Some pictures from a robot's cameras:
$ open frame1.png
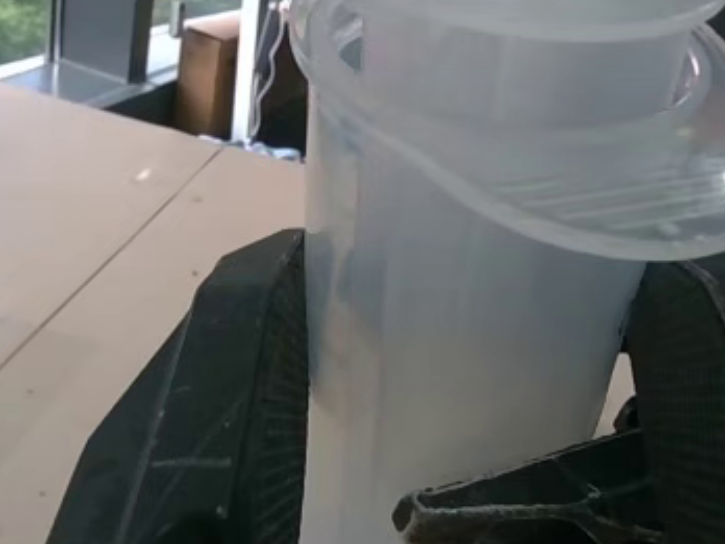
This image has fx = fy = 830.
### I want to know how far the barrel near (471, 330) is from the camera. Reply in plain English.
The depth of the barrel near (471, 330) is 8.7 cm.

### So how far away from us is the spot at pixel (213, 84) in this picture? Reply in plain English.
The estimated depth of the spot at pixel (213, 84) from the camera is 121.2 cm.

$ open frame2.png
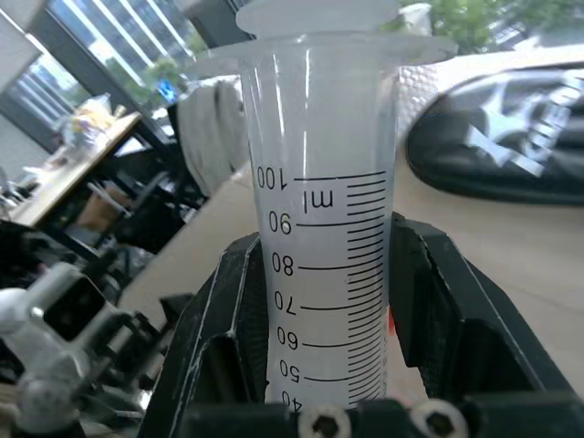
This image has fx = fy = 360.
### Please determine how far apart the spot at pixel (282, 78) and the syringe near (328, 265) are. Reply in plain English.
Measured in 3D, the distance from the spot at pixel (282, 78) to the syringe near (328, 265) is 4.3 cm.

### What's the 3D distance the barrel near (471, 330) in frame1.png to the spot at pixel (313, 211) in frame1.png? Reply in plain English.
The Euclidean distance from the barrel near (471, 330) in frame1.png to the spot at pixel (313, 211) in frame1.png measures 2.2 cm.

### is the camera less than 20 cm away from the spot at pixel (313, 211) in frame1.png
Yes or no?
Yes.

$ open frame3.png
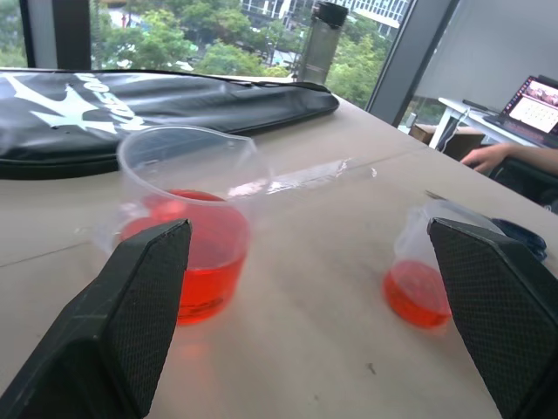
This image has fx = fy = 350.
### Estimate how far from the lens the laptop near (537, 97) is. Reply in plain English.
The laptop near (537, 97) is at a depth of 130.2 cm.

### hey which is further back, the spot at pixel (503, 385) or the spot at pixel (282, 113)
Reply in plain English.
Between the spot at pixel (503, 385) and the spot at pixel (282, 113), the object deeper in the scene is the spot at pixel (282, 113).

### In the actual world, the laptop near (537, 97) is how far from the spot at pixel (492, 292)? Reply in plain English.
Straight-line distance, the laptop near (537, 97) to the spot at pixel (492, 292): 160.0 cm.

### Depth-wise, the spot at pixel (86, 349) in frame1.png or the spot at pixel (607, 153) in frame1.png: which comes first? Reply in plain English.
Of the spot at pixel (86, 349) in frame1.png and the spot at pixel (607, 153) in frame1.png, the one in front from the camera's view is the spot at pixel (607, 153) in frame1.png.

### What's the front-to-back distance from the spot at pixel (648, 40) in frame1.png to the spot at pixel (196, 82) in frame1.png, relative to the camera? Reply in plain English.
The depth gap between the spot at pixel (648, 40) in frame1.png and the farther spot at pixel (196, 82) in frame1.png is 113.4 cm.

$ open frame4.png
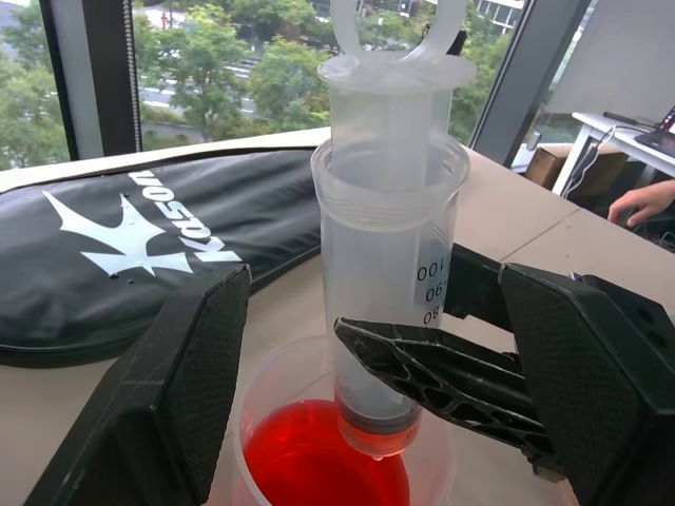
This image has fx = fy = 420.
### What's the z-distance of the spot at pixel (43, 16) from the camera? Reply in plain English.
The estimated depth of the spot at pixel (43, 16) from the camera is 65.5 cm.

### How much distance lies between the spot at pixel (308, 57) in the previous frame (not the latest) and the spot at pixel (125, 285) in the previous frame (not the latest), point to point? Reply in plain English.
From the spot at pixel (308, 57) in the previous frame (not the latest) to the spot at pixel (125, 285) in the previous frame (not the latest) it is 75.1 cm.

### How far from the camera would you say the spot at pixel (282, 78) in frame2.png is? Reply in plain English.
The spot at pixel (282, 78) in frame2.png lies at roughly 7.7 cm from the camera.

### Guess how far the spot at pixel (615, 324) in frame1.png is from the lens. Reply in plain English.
From the lens, the spot at pixel (615, 324) in frame1.png is about 9.2 cm away.

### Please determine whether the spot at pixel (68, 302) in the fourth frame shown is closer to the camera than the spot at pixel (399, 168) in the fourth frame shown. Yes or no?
No.

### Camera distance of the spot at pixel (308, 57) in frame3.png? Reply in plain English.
The estimated depth of the spot at pixel (308, 57) in frame3.png from the camera is 72.6 cm.

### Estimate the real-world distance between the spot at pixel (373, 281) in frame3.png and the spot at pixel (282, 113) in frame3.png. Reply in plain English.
Measured in 3D, the distance from the spot at pixel (373, 281) in frame3.png to the spot at pixel (282, 113) in frame3.png is 34.1 cm.

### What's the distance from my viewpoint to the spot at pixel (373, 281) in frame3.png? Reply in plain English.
The estimated depth of the spot at pixel (373, 281) in frame3.png from the camera is 32.1 cm.

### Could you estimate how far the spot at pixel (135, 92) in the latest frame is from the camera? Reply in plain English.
The range from the camera to the spot at pixel (135, 92) in the latest frame is 64.8 cm.

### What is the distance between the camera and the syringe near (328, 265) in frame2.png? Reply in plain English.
The syringe near (328, 265) in frame2.png has a depth from the camera of 8.3 cm.

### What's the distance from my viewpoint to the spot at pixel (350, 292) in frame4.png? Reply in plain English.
The spot at pixel (350, 292) in frame4.png sits 13.5 cm from the camera.

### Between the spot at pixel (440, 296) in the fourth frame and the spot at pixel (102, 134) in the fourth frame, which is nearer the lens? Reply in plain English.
Between the spot at pixel (440, 296) in the fourth frame and the spot at pixel (102, 134) in the fourth frame, the nearer to the camera turns out to be the spot at pixel (440, 296) in the fourth frame.

